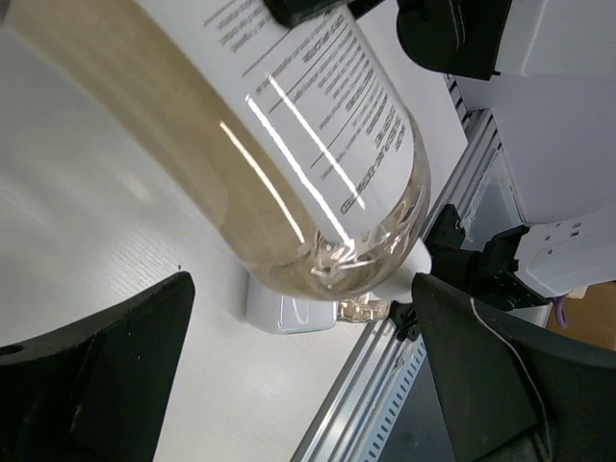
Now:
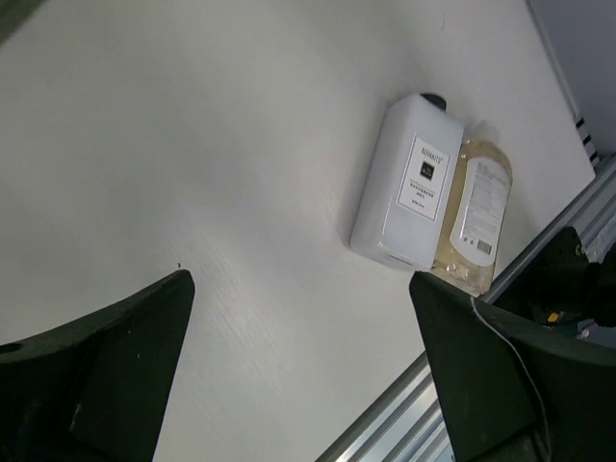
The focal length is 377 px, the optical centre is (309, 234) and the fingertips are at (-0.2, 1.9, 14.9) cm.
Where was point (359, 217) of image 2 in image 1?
[253, 292]
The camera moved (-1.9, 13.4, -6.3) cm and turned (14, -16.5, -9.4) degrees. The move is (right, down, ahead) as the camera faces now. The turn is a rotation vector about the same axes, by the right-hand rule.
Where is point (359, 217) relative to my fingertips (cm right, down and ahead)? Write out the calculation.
In image 1: (253, 292)
Lens distortion: small
With the camera's turn undone = (253, 292) rotated by (-14, 16.5, 9.4) degrees = (345, 390)
Shift in y = 390 - 217 = 173 px
Pixels from centre = 390 - 234 = 156 px
Depth = (focal length * move down - pixels from centre * move ahead) / shift = (377 * 13.4 - 156 * (-6.3)) / 173 = (5051.8 - (-982.8)) / 173 = 6034.6 / 173 = 34.9 cm
Right of the camera = (x - centre x) * depth / focal length = (359 - 309) * 34.9 / 377 = 4.6 cm
Down from the camera = (y - centre y) * depth / focal length = (217 - 234) * 34.9 / 377 = -1.6 cm
Offset = (right, down, depth) - fingertips = (4.6, -1.6, 34.9) - (-0.2, 1.9, 14.9) = (4.8, -3.5, 20.0) cm
If I closed now, would that point be between the fingertips? no
